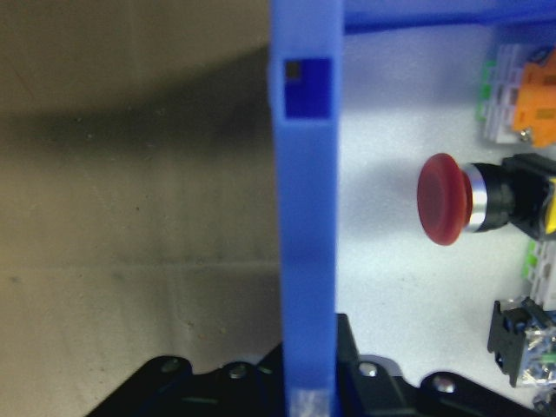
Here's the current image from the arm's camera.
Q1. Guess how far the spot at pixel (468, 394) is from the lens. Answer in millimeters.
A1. roughly 100 mm

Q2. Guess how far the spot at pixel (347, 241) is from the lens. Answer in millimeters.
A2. roughly 238 mm

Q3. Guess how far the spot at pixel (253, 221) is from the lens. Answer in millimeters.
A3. roughly 231 mm

